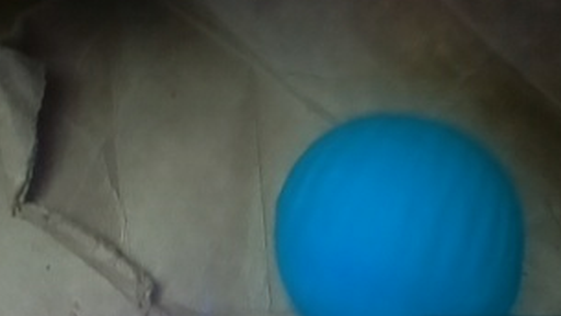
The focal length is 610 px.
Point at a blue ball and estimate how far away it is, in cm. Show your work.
Location: (398, 232)
Endpoints: (284, 280), (510, 180)
Size in the image = sqrt((510 - 284)^2 + (280 - 180)^2) = 247 px
True size: about 3.9 cm
Depth = focal length * true size / size in the image = 610 * 3.9 / 247 = 9.6 cm
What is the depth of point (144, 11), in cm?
12.7
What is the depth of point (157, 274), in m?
0.11
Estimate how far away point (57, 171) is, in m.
0.11
